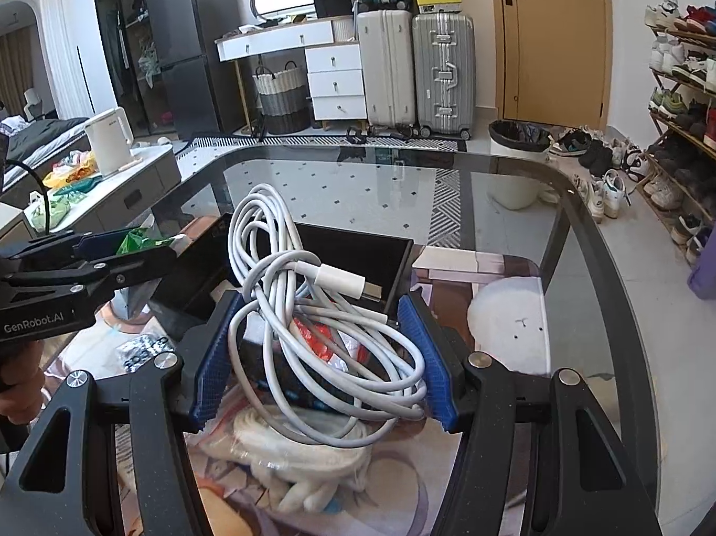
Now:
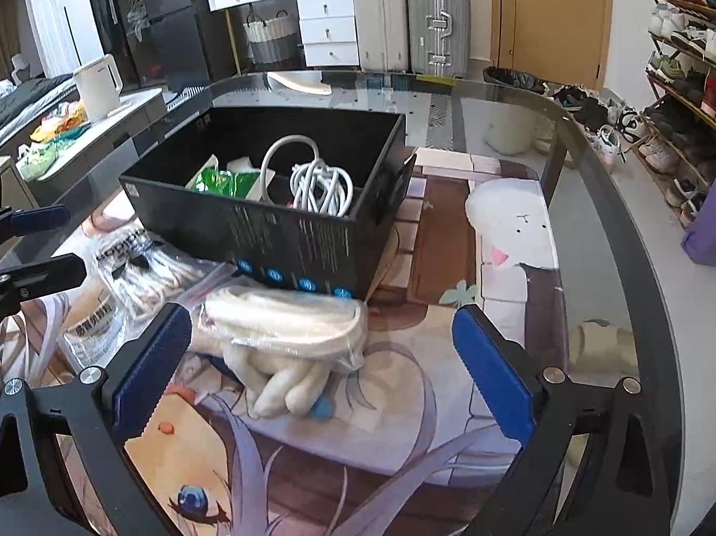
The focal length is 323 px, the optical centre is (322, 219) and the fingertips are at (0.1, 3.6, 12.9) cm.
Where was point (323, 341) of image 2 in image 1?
[334, 468]
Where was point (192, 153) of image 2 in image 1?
[209, 266]
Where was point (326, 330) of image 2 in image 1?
[337, 460]
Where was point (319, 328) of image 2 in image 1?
[331, 458]
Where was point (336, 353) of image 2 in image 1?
[345, 475]
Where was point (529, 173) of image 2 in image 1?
[531, 268]
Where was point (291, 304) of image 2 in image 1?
[307, 434]
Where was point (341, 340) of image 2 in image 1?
[349, 467]
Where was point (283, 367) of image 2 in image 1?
[301, 480]
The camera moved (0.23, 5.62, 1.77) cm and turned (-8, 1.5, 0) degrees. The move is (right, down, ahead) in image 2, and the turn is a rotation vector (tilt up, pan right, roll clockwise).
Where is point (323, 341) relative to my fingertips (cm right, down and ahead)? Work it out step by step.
Match in image 1: (334, 468)
Lens distortion: too large to triangulate
Estimated depth: about 12.3 cm
Right of the camera: about 0.0 cm
Down from the camera: about 4.9 cm
Offset = (right, down, depth) - fingertips = (0.0, 4.9, 12.3) - (0.1, 3.6, 12.9) = (-0.1, 1.3, -0.6) cm
Between the fingers? maybe
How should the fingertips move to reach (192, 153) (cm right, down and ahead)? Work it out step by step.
Match in image 1: (209, 266)
Lens distortion: too large to triangulate
Estimated depth: about 25.9 cm
Right of the camera: about -11.3 cm
Down from the camera: about -5.7 cm
Offset = (right, down, depth) - fingertips = (-11.3, -5.7, 25.9) - (0.1, 3.6, 12.9) = (-11.4, -9.3, 13.0) cm
Between the fingers? no
